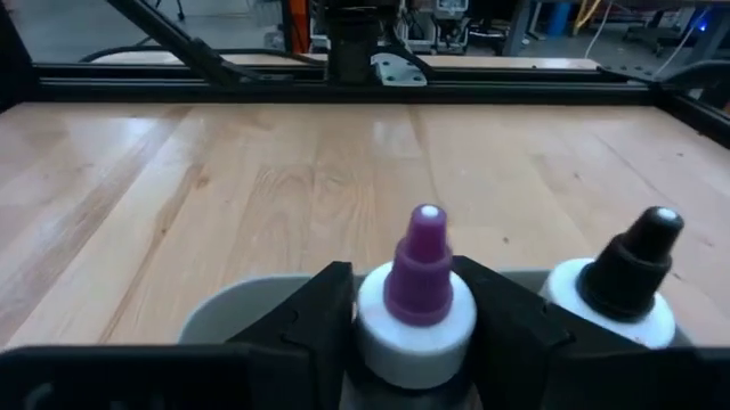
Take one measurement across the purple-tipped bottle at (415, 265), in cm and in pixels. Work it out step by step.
True size ≈ 1.2 cm
Endpoints: (392, 265), (451, 265)
Apparent size = 451 - 392 = 59 px
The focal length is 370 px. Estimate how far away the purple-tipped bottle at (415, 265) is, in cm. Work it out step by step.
Distance = focal length × true size / apparent size = 370 × 1.2 / 59 = 7.5 cm
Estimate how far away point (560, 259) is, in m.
0.234
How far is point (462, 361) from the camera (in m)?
0.083
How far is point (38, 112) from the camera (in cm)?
37.6
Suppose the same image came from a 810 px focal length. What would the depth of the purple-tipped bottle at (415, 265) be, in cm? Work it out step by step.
Distance = focal length × true size / apparent size = 810 × 1.2 / 59 = 16.5 cm
